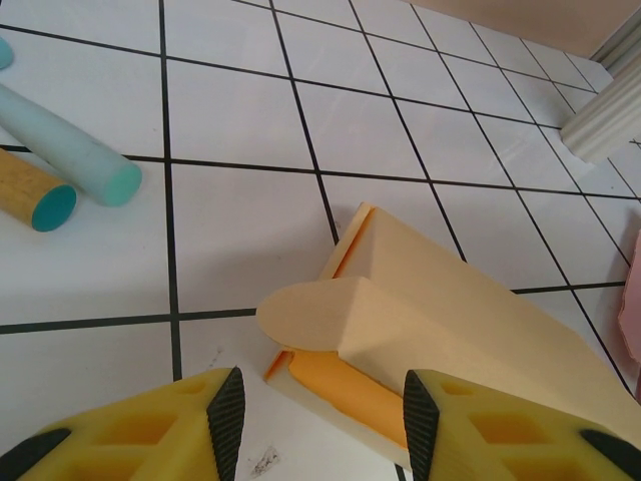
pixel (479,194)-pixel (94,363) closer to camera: pixel (94,363)
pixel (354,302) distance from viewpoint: 0.11 m
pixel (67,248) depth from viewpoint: 0.19 m
